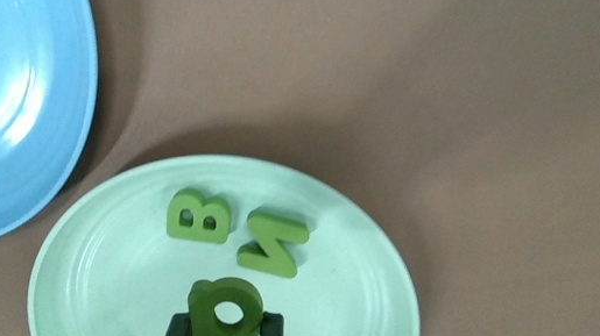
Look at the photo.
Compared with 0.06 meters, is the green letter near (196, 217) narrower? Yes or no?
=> yes
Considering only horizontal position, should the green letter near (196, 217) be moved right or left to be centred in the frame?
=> right
